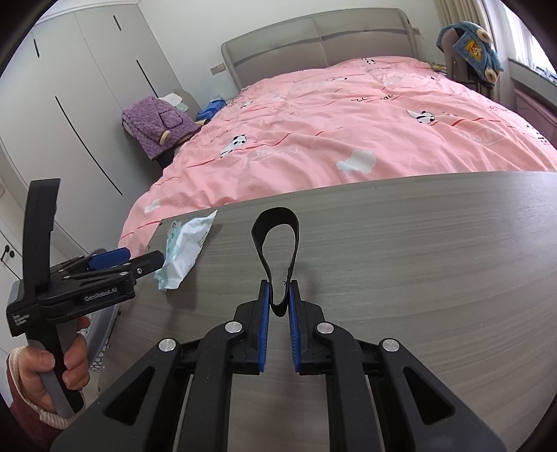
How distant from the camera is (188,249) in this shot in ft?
0.709

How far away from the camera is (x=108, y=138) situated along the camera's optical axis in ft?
3.556

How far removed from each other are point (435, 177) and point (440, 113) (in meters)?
0.403

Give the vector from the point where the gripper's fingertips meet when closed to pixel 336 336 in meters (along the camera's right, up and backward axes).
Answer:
(0.020, -0.002, 0.058)

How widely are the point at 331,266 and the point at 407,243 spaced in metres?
0.070

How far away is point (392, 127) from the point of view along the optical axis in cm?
38.7

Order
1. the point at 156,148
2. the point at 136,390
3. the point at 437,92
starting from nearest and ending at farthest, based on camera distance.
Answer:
the point at 136,390
the point at 437,92
the point at 156,148

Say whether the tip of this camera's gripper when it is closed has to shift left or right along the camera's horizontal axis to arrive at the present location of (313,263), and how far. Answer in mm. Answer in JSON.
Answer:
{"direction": "right", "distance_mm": 28}

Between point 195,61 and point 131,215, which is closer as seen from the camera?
point 131,215

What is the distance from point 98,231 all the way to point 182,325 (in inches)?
54.40

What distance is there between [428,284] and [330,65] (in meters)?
2.133

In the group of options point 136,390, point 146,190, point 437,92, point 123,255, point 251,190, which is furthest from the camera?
point 146,190

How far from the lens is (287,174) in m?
0.421

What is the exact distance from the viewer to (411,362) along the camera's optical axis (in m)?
0.051

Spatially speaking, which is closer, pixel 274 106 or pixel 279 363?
pixel 279 363

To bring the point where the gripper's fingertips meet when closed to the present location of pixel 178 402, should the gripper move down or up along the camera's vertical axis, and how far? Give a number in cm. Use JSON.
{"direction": "down", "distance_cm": 2.0}

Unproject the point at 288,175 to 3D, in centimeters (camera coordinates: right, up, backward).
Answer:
(1.8, 11.4, -41.9)

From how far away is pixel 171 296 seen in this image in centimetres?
21.2

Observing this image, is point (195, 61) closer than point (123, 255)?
No

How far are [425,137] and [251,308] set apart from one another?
45.3 cm

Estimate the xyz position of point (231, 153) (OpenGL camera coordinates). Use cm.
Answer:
(-13.4, 22.3, -56.5)

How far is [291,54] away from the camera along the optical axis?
1.466 meters

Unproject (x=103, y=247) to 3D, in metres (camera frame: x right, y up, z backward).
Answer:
(-1.159, -0.094, -1.058)

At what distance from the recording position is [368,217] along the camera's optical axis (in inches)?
7.50

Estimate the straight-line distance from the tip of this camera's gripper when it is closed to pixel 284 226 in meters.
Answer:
0.100

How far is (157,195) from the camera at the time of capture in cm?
60.2

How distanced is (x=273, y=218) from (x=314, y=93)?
909 millimetres
